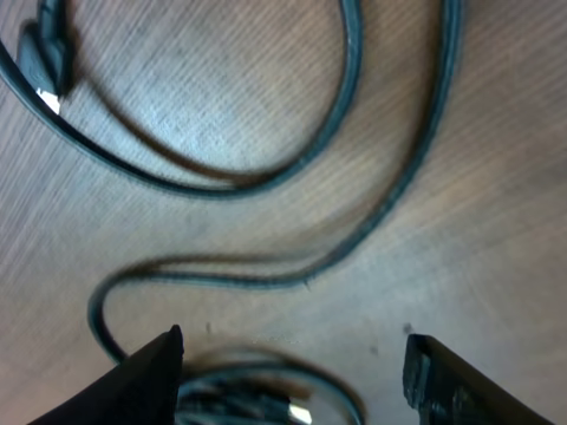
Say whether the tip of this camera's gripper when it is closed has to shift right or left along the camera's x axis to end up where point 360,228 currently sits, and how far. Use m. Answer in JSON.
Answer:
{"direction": "right", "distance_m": 0.026}

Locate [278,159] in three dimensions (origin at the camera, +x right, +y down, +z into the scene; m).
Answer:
(-0.002, -0.019, 0.138)

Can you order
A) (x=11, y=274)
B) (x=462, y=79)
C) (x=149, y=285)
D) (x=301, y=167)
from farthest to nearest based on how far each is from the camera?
(x=11, y=274)
(x=149, y=285)
(x=301, y=167)
(x=462, y=79)

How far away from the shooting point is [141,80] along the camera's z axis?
0.13m

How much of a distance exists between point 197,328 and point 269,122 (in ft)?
0.41

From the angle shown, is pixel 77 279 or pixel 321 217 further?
pixel 77 279

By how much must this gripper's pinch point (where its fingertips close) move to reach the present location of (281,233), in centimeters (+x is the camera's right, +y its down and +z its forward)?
(-0.4, -2.6, 6.1)

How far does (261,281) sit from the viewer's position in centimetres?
17.4

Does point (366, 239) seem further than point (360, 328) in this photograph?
No

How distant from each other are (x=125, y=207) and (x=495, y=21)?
0.495 feet

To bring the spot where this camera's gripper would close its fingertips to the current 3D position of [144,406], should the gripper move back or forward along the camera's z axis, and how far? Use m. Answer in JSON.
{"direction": "back", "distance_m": 0.020}

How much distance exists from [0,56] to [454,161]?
15.7 cm

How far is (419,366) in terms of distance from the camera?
0.09m

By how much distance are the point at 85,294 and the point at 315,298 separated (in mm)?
129

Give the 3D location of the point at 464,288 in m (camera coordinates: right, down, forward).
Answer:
(0.073, 0.030, 0.150)

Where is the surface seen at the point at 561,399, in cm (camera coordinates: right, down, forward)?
(13.0, 8.7, 17.2)

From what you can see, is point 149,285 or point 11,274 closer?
point 149,285

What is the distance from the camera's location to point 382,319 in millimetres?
170

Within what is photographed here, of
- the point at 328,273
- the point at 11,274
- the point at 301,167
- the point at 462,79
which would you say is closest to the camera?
the point at 462,79

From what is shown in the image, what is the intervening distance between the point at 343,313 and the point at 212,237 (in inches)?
2.68

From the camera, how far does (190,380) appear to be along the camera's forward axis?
0.23 metres

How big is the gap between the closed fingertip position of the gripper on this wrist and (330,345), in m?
0.10

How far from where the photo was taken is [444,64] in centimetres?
10.6

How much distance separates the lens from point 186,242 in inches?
6.76

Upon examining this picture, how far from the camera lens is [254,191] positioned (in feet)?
0.48

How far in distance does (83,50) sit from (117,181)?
5.2 cm

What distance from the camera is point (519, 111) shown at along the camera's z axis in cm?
10.9
